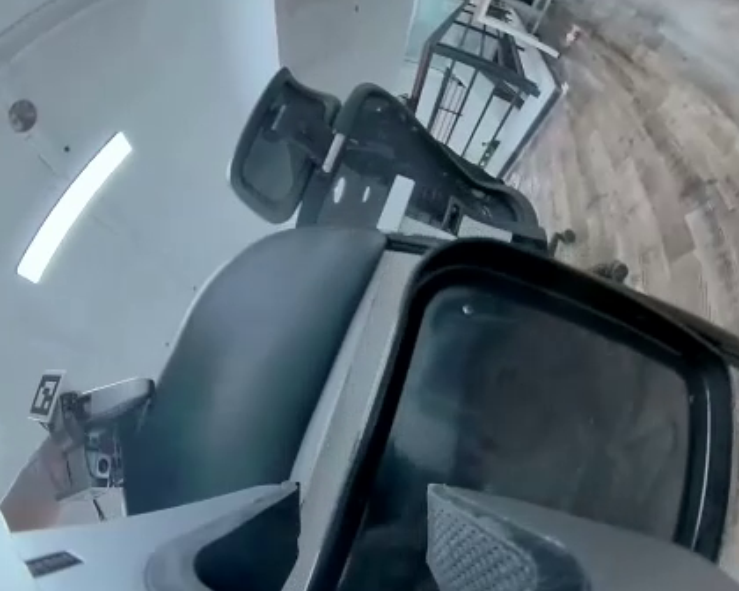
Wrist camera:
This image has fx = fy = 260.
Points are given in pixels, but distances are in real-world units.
<question>How far would I have to move to get from the point at (361, 122) to the point at (131, 269) in a straight line?</question>
<answer>11.8 feet or so.</answer>
<question>How far would I have to move to get from the point at (534, 173) to the point at (486, 192) in a straight line?</question>
<answer>4.8 feet or so.</answer>
<question>How far would I have to move to get from the point at (199, 124) to the point at (264, 171) in a straight line?</question>
<answer>11.7 feet or so.</answer>
<question>For the point at (264, 171) and the point at (486, 192), whose distance to the camera is larger?</question>
<answer>Farther: the point at (486, 192)</answer>
<question>Does the point at (534, 173) lie farther from the camera than the point at (199, 124)?</question>
<answer>No</answer>
<question>Quick one: depth of the point at (131, 269)?</question>
<answer>The camera is 8.8 feet from the point at (131, 269).</answer>
<question>is the point at (361, 122) closer than 4 feet to the camera</question>
<answer>Yes</answer>
